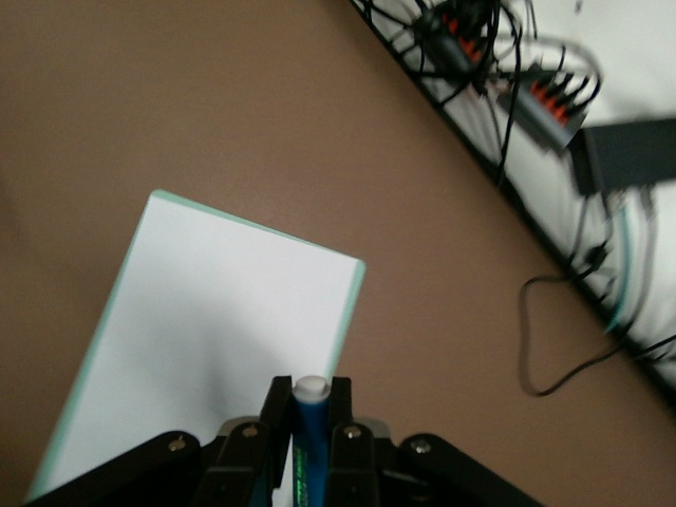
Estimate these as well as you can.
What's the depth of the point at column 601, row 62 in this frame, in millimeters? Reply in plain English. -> From the lens, the point at column 601, row 62 is about 506mm away.
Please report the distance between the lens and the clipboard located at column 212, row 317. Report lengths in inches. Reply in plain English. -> Along the camera's viewing axis, the clipboard located at column 212, row 317 is 15.4in out.
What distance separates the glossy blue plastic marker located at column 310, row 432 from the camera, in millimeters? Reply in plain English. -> The range from the camera to the glossy blue plastic marker located at column 310, row 432 is 147mm.
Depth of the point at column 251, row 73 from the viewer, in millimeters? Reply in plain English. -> The distance between the lens and the point at column 251, row 73 is 419mm.
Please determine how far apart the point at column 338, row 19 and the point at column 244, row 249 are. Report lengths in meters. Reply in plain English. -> The actual distance between the point at column 338, row 19 and the point at column 244, row 249 is close to 0.273m.
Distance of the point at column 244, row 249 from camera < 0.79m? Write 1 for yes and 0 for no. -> 1
